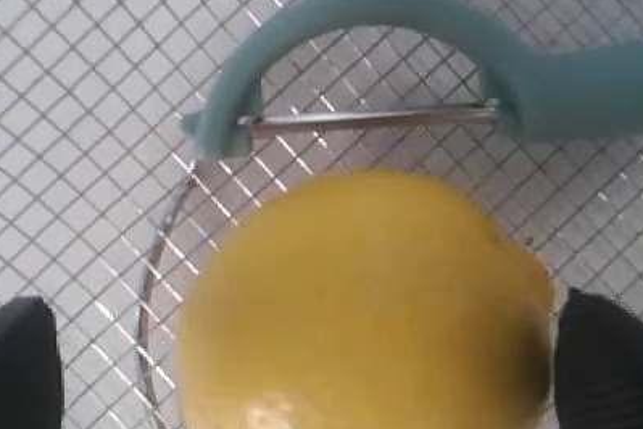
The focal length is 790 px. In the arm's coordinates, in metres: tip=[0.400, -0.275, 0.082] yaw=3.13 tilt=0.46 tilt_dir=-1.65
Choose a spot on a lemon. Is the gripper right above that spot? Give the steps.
Lemon: pixel (358, 345)
Going straight down, the gripper lands at: (309, 351)
Gap right in the image ≈ 0.006 m
Gap up in the image ≈ 0.003 m
Image right, in the arm's axes = (cos(yaw), sin(yaw)) = (cos(3.13), sin(3.13)) = (-1.000, 0.012)
Image up, in the arm's axes = (-sin(yaw), cos(yaw)) = (-0.012, -1.000)
Move = gap right * image right + gap up * image up = 0.006 * (-1.000, 0.012) + 0.003 * (-0.012, -1.000) = (-0.006, -0.003) m
Target = tip + move = (0.400, -0.275) + (-0.006, -0.003) = (0.394, -0.278) m
Distance to move = sqrt((-0.006)^2 + (-0.003)^2) = 0.007 m
Lined up (within 0.02 m)? 0.007 < 0.02, so yes
